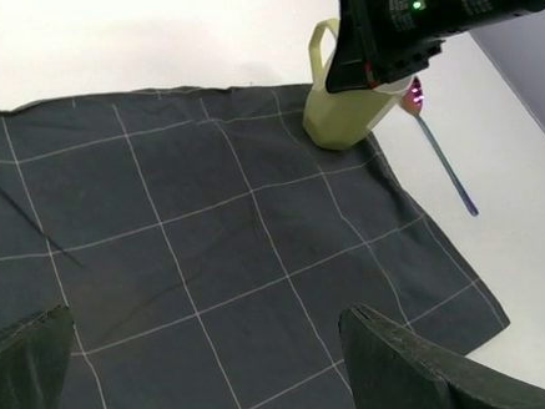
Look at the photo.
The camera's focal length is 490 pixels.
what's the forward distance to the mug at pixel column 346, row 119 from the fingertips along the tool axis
Close to 0.343 m.

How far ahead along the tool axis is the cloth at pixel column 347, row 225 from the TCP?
Something like 0.255 m.

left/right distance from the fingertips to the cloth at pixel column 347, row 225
Roughly 0.131 m to the right for the cloth at pixel column 347, row 225.

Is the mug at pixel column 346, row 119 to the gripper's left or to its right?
The mug at pixel column 346, row 119? right.

